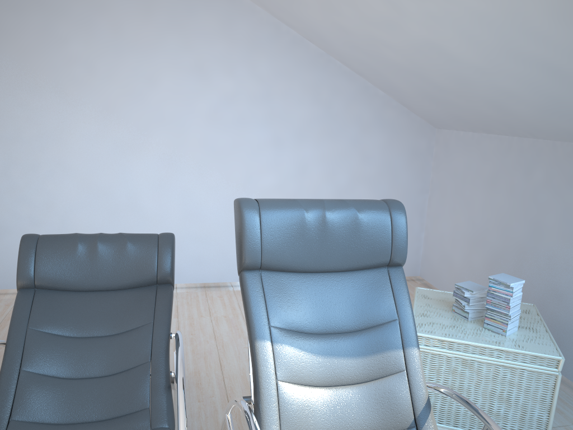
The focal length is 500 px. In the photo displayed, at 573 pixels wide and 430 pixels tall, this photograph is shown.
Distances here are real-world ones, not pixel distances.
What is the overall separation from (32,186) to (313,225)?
9.53 ft

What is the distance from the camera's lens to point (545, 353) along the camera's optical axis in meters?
2.45

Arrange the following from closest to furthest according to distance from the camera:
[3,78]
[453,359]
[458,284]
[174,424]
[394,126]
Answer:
[174,424] → [453,359] → [458,284] → [3,78] → [394,126]

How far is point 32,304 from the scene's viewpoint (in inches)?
89.7

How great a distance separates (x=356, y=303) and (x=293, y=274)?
11.3 inches

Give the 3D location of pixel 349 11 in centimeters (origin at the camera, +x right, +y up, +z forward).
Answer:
(39, 126, 308)

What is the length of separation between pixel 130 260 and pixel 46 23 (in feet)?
7.69

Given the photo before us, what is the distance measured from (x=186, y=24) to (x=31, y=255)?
2390 millimetres

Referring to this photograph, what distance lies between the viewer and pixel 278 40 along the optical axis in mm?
4166

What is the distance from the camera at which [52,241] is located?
2424mm

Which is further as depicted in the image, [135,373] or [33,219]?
[33,219]

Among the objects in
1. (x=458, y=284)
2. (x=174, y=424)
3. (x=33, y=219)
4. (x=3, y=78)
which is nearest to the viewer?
(x=174, y=424)

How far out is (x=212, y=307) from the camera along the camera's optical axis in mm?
4051

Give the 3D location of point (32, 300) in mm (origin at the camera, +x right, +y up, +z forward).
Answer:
(-1175, -394, 2293)

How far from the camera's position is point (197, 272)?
4.45m

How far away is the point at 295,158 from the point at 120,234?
2187 millimetres

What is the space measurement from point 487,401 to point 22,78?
3.86 m

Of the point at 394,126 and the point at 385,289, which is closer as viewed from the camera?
the point at 385,289

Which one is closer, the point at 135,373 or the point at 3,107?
the point at 135,373

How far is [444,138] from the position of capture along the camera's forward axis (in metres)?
4.54

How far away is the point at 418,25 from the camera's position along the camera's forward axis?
2.71m

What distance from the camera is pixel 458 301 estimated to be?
2885 mm

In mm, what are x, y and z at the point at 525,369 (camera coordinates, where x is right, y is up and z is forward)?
(1194, -772, 2476)
